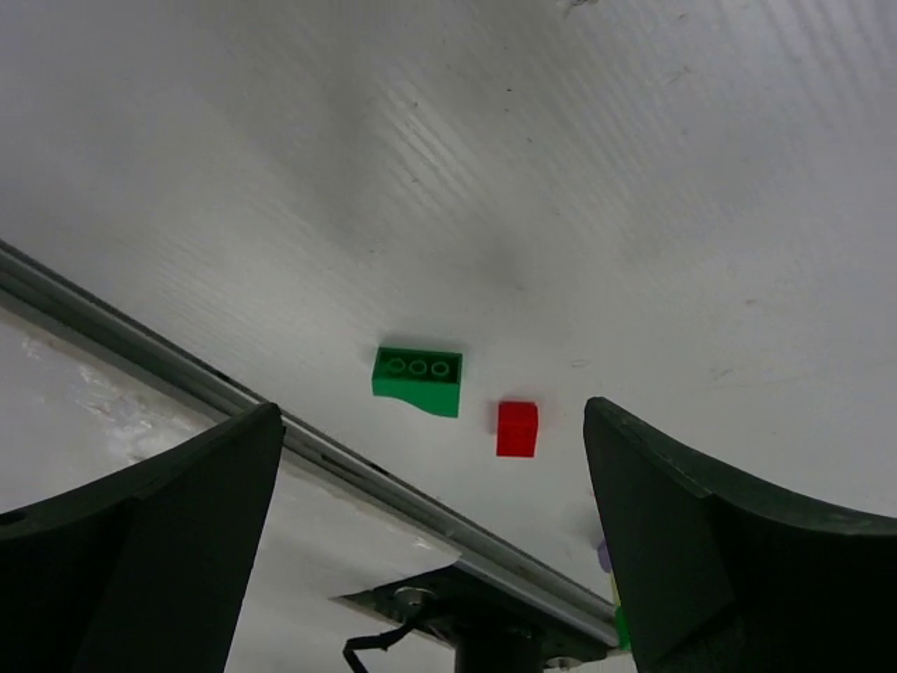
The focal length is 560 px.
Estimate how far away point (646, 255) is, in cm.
16.7
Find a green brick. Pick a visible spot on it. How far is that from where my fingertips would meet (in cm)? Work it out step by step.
Where the fingertips would meet: pixel (431, 412), depth ≈ 14.9 cm
Green brick: pixel (418, 379), depth ≈ 19.9 cm
Ahead = object depth − fingertip depth = 19.9 − 14.9 = 5.0 cm
Right of the fingertips ≈ -0.7 cm
Down from the fingertips ≈ -0.5 cm
Total distance = √(ahead² + right² + down²) = √(5.0² + (-0.7)² + (-0.5)²) = 5.1 cm
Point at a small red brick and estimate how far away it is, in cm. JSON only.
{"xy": [516, 428], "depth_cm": 22.0}
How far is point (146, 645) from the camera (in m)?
0.083
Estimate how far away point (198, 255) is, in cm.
17.8
